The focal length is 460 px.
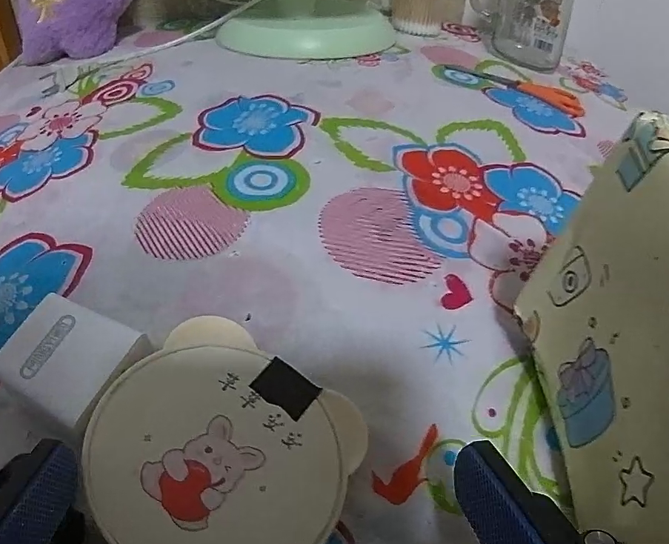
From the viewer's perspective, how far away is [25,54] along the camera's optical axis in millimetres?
373

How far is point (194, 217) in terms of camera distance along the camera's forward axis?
205mm

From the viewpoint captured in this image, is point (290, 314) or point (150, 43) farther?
point (150, 43)

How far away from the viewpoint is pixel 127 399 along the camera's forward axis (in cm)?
11.3

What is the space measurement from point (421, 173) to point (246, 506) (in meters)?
0.191

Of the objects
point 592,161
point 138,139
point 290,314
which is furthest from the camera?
point 592,161

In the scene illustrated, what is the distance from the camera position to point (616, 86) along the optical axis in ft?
1.382

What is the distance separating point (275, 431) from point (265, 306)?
2.38 inches

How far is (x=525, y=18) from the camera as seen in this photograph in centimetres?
36.5

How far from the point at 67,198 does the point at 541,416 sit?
24.6 centimetres

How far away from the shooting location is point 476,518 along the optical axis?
0.096 metres

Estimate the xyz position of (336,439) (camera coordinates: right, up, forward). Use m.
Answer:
(0.001, -0.047, 0.124)

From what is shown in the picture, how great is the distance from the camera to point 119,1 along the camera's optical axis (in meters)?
0.366

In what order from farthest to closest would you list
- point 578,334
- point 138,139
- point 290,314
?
point 138,139
point 290,314
point 578,334

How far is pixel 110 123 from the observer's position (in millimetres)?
273

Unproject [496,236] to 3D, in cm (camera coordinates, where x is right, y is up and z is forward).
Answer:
(7.8, 1.8, 21.0)

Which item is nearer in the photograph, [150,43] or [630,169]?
[630,169]

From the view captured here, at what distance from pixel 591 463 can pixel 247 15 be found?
43.3cm

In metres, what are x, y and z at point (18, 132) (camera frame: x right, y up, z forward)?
(-0.231, 0.113, 0.272)

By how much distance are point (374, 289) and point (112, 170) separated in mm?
162

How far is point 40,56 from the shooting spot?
1.224ft

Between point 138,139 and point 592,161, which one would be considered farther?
point 592,161

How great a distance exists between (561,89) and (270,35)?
0.269 meters
